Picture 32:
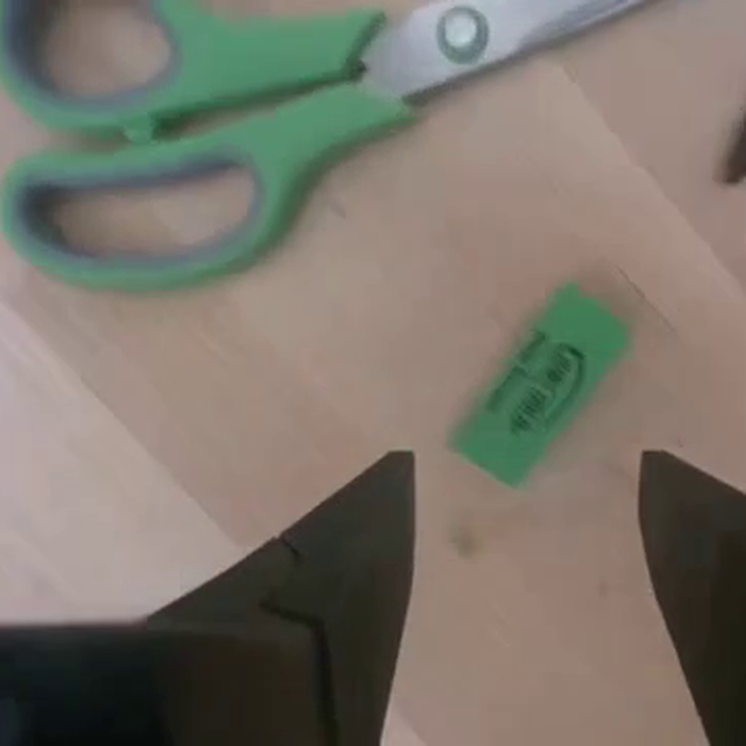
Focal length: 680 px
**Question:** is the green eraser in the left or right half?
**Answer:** right

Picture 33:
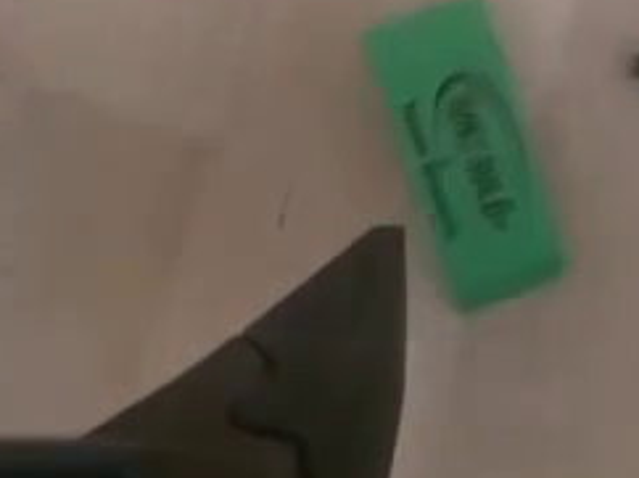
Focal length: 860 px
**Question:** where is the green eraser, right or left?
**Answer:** right

